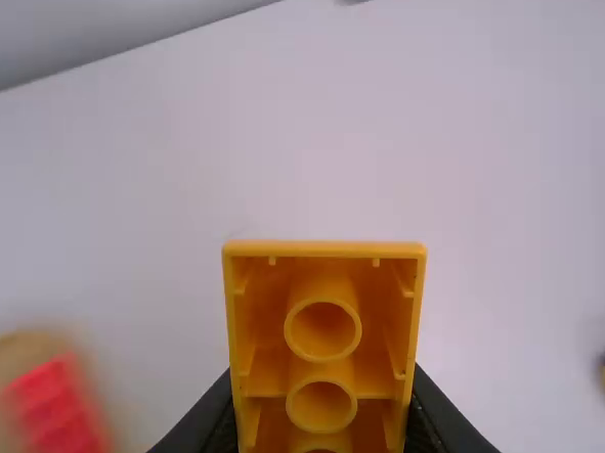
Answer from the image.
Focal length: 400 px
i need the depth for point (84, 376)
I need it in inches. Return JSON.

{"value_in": 9.4}

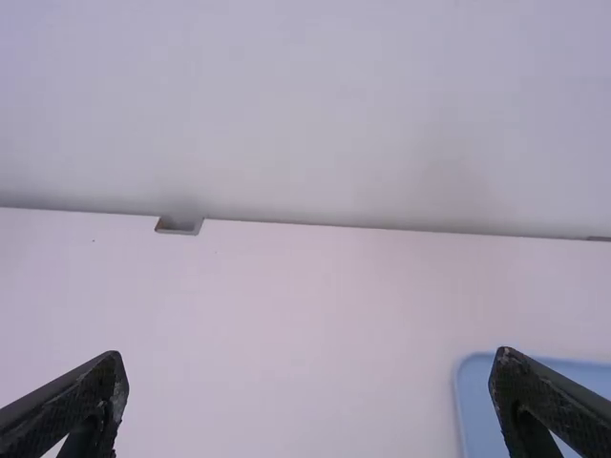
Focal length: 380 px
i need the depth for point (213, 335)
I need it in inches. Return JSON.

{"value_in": 16.3}

